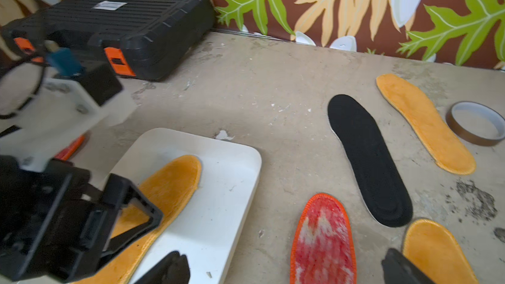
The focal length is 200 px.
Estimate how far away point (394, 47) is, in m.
0.500
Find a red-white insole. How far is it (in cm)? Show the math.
Pixel: (323, 256)
Edge pixels: (290, 259), (355, 262)
Apparent span = sqrt((355 - 290)^2 + (262 - 259)^2) = 65 px
Physical span ≈ 7.3 cm
Distance from the camera = focal length * physical span / apparent span = 200 * 7.3 / 65 = 22.5 cm
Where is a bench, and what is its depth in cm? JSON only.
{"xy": [275, 89], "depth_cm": 42.3}
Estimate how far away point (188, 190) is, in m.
0.273
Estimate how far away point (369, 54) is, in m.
0.503
